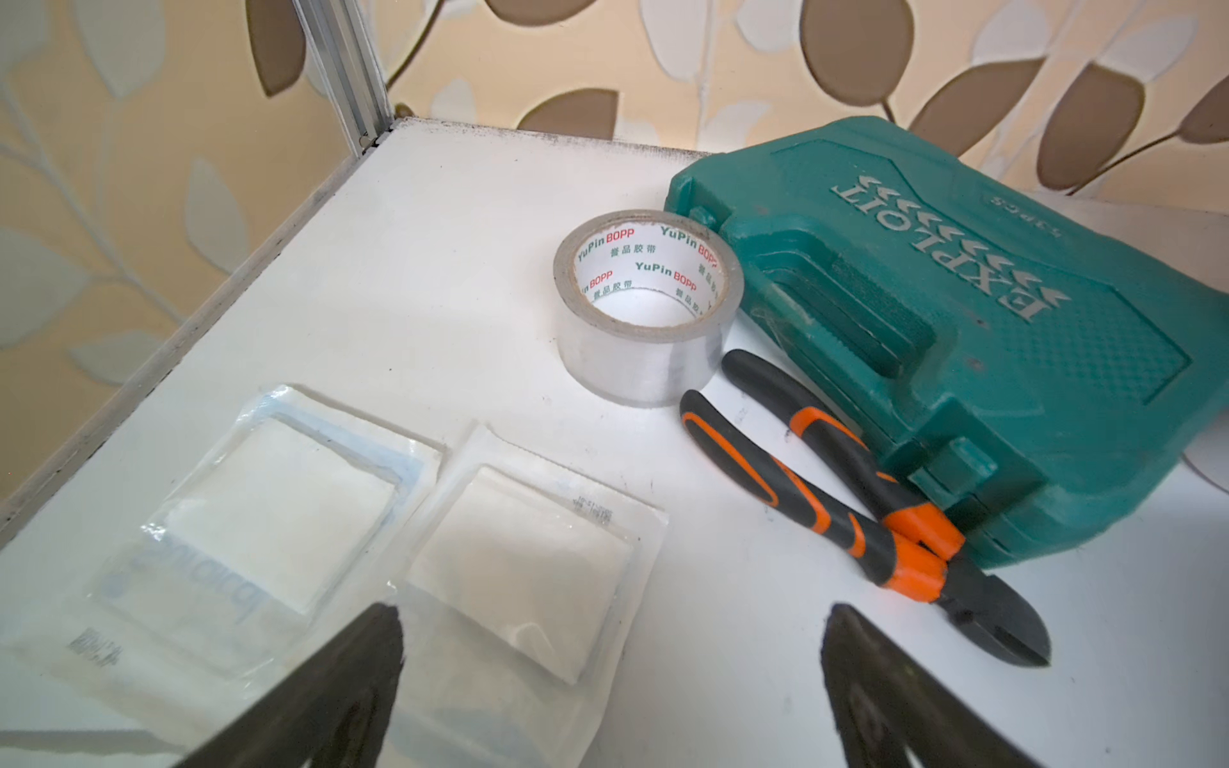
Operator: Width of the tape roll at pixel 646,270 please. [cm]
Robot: It's about 8.5 cm across.
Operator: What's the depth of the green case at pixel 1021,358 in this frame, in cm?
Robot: Its depth is about 17.7 cm.
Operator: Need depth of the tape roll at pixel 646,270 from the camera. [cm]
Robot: 26.0 cm.
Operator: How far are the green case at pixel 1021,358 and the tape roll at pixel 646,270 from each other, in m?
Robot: That's roughly 0.179 m.
